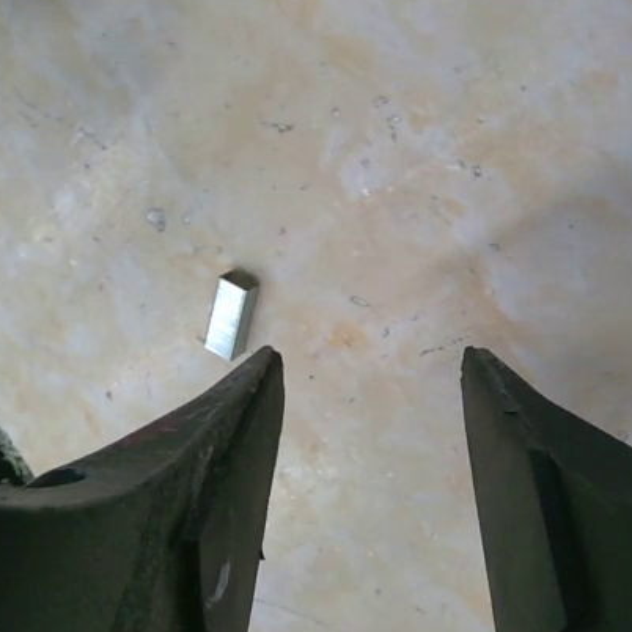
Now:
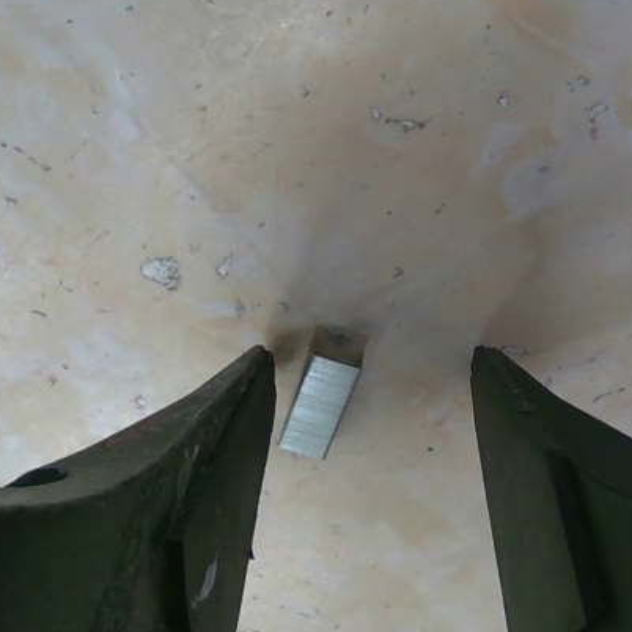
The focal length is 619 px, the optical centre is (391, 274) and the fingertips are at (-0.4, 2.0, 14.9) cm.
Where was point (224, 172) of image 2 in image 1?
[187, 155]
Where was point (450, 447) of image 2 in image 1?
[324, 378]
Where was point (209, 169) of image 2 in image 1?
[179, 152]
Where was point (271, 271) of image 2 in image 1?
[211, 223]
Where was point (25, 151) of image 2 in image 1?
[95, 137]
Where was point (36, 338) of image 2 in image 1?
[95, 256]
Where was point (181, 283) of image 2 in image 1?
[165, 227]
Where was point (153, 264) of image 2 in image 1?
[151, 213]
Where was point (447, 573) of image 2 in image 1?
[331, 495]
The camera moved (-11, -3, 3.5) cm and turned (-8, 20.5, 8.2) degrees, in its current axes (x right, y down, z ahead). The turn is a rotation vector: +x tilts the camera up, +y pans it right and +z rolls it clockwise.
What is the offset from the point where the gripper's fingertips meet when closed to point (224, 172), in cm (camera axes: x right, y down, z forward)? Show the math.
Same point in image 1: (187, 155)
Lens distortion: small
Corrected for the turn = (187, 155) rotated by (8, -20.5, -8.2) degrees = (-149, 81)
Shift in x = -149 - 224 = -373 px
Pixels from centre = -149 - 391 = -540 px
Depth = (focal length * move right - pixels from centre * move ahead) / shift = (619 * (-11) - (-540) * 3.5) / (-373) = (-6809 - (-1890)) / (-373) = -4919 / (-373) = 13.2 cm
Right of the camera = (x - centre x) * depth / focal length = (224 - 391) * 13.2 / 619 = -3.6 cm
Down from the camera = (y - centre y) * depth / focal length = (172 - 274) * 13.2 / 619 = -2.2 cm
Offset = (right, down, depth) - fingertips = (-3.6, -2.2, 13.2) - (-0.4, 2.0, 14.9) = (-3.2, -4.2, -1.7) cm
Between the fingers? no
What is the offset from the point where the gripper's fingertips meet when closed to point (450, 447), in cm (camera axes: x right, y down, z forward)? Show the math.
Same point in image 1: (324, 378)
Lens distortion: small
Corrected for the turn = (324, 378) rotated by (8, -20.5, -8.2) degrees = (95, 323)
Shift in x = 95 - 450 = -355 px
Pixels from centre = 95 - 391 = -296 px
Depth = (focal length * move right - pixels from centre * move ahead) / shift = (619 * (-11) - (-296) * 3.5) / (-355) = (-6809 - (-1036)) / (-355) = -5773 / (-355) = 16.3 cm
Right of the camera = (x - centre x) * depth / focal length = (450 - 391) * 16.3 / 619 = 1.6 cm
Down from the camera = (y - centre y) * depth / focal length = (447 - 274) * 16.3 / 619 = 4.6 cm
Offset = (right, down, depth) - fingertips = (1.6, 4.6, 16.3) - (-0.4, 2.0, 14.9) = (2.0, 2.6, 1.4) cm
Between the fingers? no
